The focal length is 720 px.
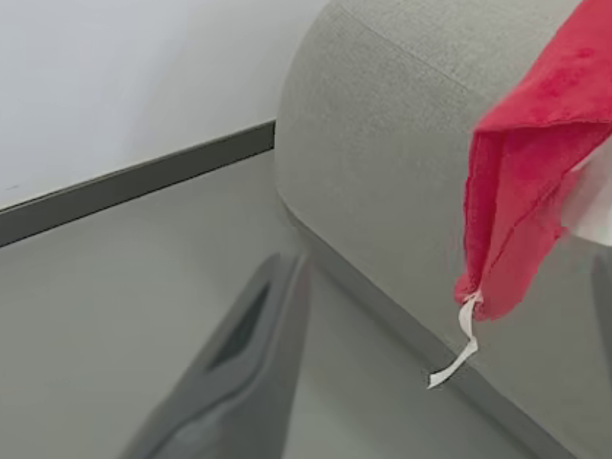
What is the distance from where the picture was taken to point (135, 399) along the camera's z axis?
0.715 m

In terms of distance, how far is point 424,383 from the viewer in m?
0.742

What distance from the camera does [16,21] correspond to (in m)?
0.709

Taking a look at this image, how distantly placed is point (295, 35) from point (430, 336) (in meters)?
0.448

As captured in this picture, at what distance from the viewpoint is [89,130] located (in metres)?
0.830

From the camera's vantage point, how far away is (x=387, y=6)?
620mm

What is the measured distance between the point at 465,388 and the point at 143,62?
0.479 metres

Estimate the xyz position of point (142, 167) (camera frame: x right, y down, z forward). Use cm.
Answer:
(-18.7, -7.5, 90.7)

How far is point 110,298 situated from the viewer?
808mm

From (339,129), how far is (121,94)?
0.295 metres

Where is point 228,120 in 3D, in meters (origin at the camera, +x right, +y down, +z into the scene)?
(-0.094, -0.138, 0.947)

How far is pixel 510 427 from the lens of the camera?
650 mm

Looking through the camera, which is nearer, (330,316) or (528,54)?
(528,54)

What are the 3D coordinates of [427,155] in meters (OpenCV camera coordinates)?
(0.095, -0.058, 0.567)

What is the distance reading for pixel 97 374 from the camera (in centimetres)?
73.5

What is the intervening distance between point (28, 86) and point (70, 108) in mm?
52

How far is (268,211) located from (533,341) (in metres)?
0.461

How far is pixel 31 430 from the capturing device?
0.687m

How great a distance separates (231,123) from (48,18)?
10.97 inches
